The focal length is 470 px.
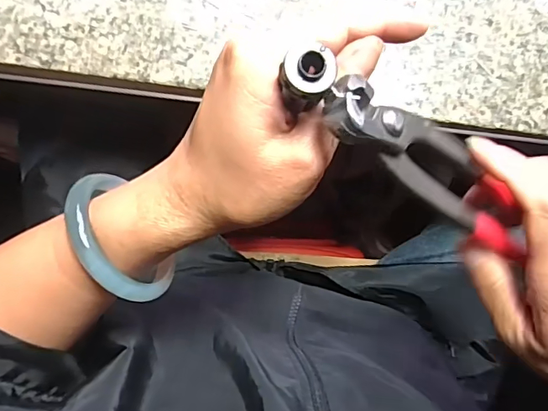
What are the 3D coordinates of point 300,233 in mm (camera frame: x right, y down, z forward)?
(60, 57, 969)

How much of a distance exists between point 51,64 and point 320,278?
0.972 ft

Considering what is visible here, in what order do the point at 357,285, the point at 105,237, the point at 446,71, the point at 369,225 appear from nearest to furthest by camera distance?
the point at 105,237 → the point at 446,71 → the point at 357,285 → the point at 369,225

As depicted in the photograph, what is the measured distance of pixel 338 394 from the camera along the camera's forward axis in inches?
11.73

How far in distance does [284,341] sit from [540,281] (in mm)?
220

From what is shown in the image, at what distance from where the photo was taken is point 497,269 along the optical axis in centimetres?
22.0

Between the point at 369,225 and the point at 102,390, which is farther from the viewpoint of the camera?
the point at 369,225

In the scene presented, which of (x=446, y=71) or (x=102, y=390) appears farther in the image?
(x=446, y=71)

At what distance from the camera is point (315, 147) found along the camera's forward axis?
7.20 inches

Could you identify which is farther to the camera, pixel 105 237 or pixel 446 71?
pixel 446 71

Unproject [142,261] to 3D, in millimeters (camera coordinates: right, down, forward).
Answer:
(-59, 25, 223)

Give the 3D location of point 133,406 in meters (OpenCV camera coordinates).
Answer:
(-0.070, 0.102, 0.248)

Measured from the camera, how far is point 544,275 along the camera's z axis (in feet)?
0.645

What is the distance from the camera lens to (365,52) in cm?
18.3

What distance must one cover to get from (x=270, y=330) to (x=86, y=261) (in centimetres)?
20.2

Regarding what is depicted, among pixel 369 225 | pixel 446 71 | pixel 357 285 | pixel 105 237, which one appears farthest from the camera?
pixel 369 225

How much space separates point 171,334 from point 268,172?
0.185m

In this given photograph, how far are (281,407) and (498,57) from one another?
0.964ft

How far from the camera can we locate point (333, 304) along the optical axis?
1.385 ft

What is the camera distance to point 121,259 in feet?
0.731

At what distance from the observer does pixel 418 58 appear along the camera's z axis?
0.343 m

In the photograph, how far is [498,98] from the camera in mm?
345

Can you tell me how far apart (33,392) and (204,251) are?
0.786 feet
